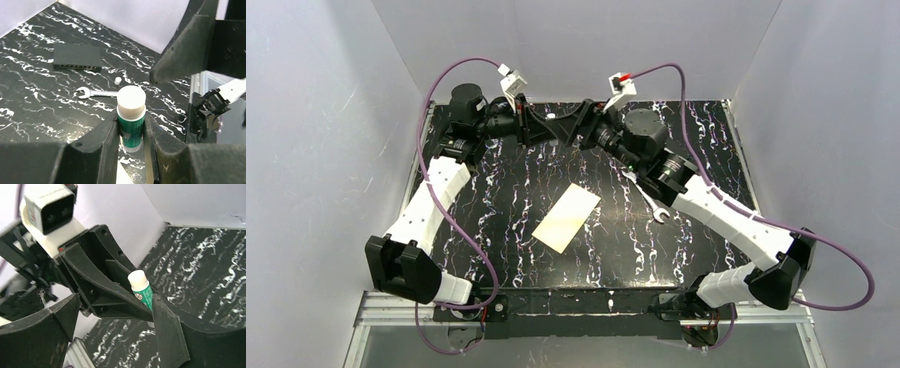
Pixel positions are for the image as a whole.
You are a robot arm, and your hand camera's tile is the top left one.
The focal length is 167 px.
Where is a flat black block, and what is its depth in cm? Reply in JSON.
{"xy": [77, 56], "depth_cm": 57.8}
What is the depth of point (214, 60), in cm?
16.8
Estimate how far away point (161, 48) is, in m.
0.801
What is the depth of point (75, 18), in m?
0.722
